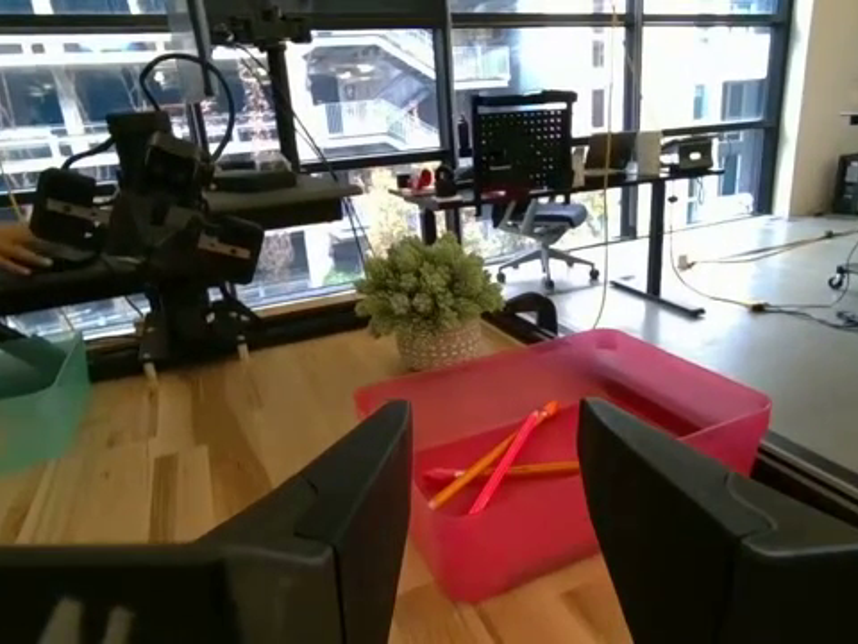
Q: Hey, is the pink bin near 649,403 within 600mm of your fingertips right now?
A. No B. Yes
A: B
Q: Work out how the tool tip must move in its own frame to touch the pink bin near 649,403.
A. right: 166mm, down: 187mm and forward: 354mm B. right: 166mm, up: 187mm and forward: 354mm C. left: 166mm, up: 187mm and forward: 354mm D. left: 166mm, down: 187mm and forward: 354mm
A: A
